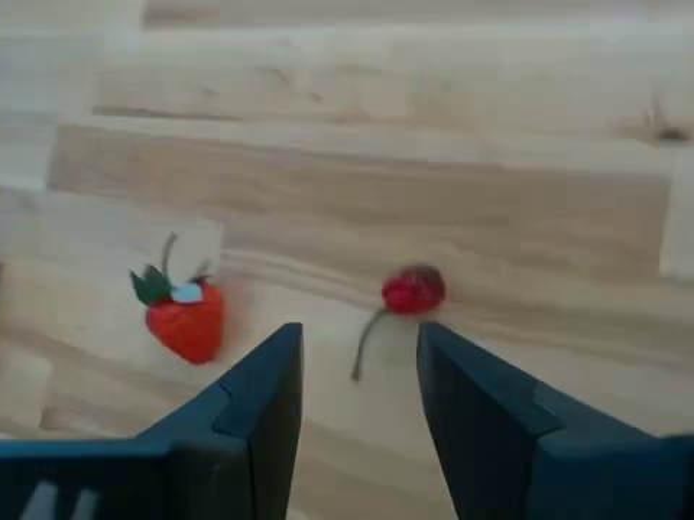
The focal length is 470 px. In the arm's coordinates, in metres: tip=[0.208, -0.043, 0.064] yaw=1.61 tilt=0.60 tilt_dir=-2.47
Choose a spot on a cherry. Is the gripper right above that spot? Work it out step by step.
Cherry: at (412, 291)
Spot straight below the gripper: (424, 332)
Offset right in the image ≈ -0.001 m
Offset up in the image ≈ 0.016 m
Image right, in the arm's axes = (cos(yaw), sin(yaw)) = (cos(1.61), sin(1.61)) = (-0.039, 0.999)
Image up, in the arm's axes = (-sin(yaw), cos(yaw)) = (-0.999, -0.039)
Move = offset right × image right + offset up × image up = -0.001 × (-0.039, 0.999) + 0.016 × (-0.999, -0.039) = (-0.016, -0.002) m
New position = tip + move = (0.208, -0.043) + (-0.016, -0.002) = (0.192, -0.045) m
Length of the move = √((-0.016)² + (-0.002)²) = 0.016 m
Lined up (within 0.02 m)? 0.016 < 0.02, so yes
